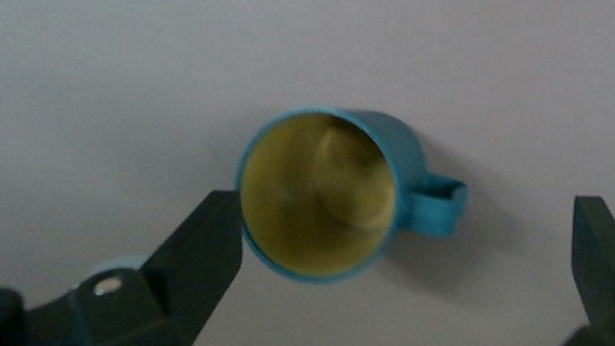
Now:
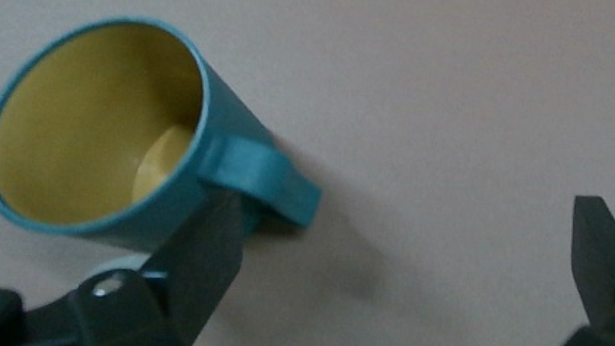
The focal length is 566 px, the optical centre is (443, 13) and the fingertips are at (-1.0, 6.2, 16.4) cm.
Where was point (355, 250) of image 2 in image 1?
[499, 221]
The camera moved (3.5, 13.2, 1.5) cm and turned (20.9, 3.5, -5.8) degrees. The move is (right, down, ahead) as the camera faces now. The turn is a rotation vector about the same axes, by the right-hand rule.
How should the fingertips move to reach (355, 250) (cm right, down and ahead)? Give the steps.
Same point in image 1: (499, 221)
Lens distortion: small
Corrected for the turn = (499, 221) rotated by (-20.9, -3.5, 5.8) degrees = (435, 509)
Parallax in y = 509 − 250 = 259 px
Pixels from centre = 509 − 13 = 496 px
Depth = (focal length × move down − pixels from centre × move ahead) ÷ parallax = (566 × 13.2 − 496 × 1.5) ÷ 259 = (7471.2 − 744) ÷ 259 = 6727.2 ÷ 259 = 26.0 cm
Right of the camera = (x − centre x) × depth ÷ focal length = (355 − 443) × 26.0 ÷ 566 = -4.0 cm
Down from the camera = (y − centre y) × depth ÷ focal length = (250 − 13) × 26.0 ÷ 566 = 10.9 cm
Offset = (right, down, depth) − fingertips = (-4.0, 10.9, 26.0) − (-1.0, 6.2, 16.4) = (-3.0, 4.7, 9.6) cm
Would closing now pinch that exact spot? no
